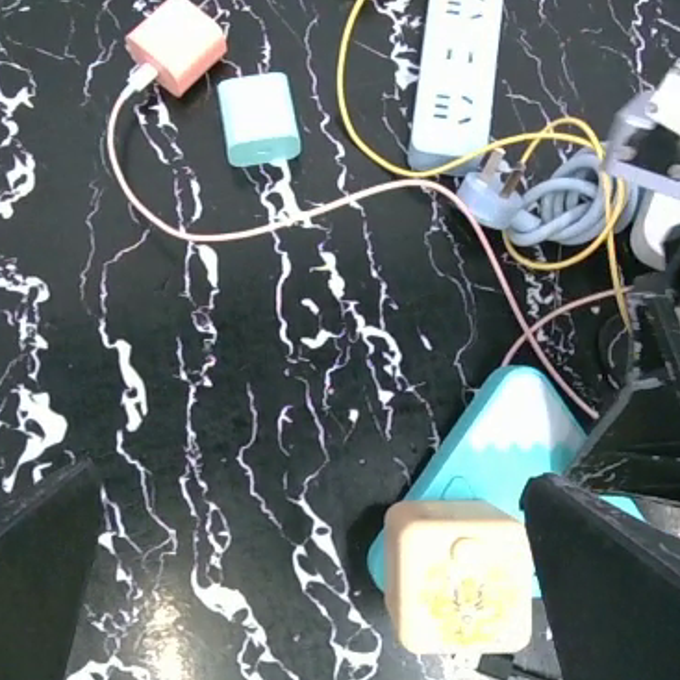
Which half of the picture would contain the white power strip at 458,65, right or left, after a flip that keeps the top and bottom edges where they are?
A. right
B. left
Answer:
B
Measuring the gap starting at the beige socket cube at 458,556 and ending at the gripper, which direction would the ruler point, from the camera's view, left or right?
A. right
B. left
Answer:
B
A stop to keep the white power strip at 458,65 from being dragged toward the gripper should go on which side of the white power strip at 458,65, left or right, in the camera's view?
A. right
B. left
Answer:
B
